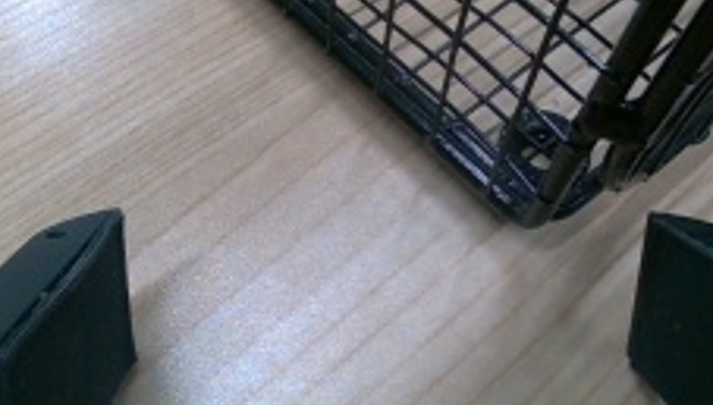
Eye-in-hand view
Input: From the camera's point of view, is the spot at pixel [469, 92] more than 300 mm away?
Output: no
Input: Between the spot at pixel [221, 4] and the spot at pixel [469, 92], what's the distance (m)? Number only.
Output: 0.054
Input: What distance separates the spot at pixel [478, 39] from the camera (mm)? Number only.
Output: 137
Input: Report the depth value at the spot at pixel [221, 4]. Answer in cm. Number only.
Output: 13.9
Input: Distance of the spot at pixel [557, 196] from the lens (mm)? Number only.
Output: 96
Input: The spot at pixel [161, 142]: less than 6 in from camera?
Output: yes
